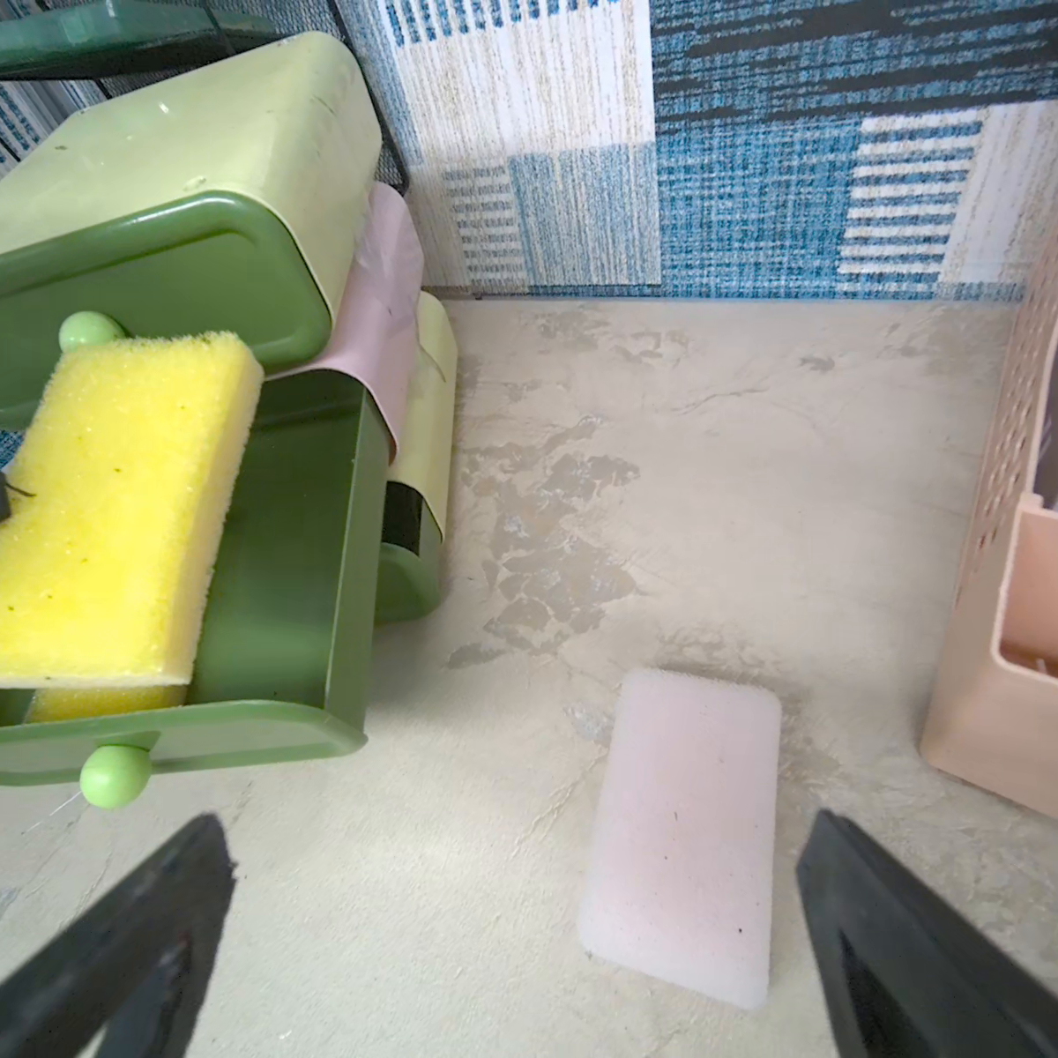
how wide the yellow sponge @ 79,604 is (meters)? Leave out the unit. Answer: 0.068
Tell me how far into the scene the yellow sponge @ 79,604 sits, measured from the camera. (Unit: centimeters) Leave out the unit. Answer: 17.7
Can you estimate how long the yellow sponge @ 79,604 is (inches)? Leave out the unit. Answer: 4.6
